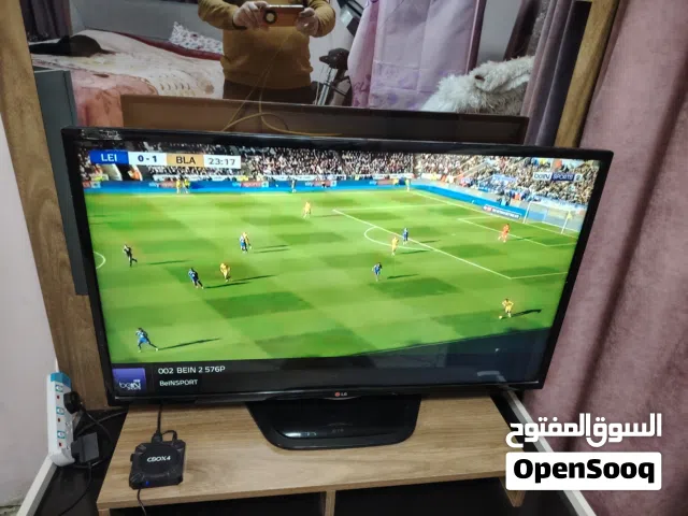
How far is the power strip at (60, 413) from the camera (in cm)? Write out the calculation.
Opposite edges: (59, 371), (62, 466)
Actual span ≈ 22.1 cm
Apparent span = √((62 − 59)² + (466 − 371)²) = 95 px
Focal length ≈ 480 px
Distance from the camera = focal length × actual span / apparent span = 480 × 22.1 / 95 = 111.7 cm
